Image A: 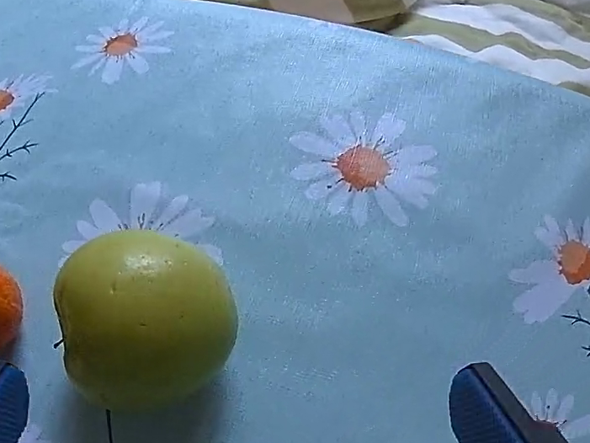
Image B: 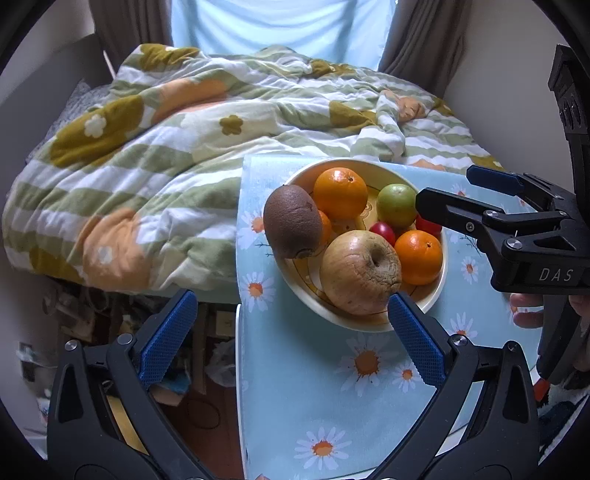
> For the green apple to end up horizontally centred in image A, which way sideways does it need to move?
Right.
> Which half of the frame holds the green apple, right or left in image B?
Right.
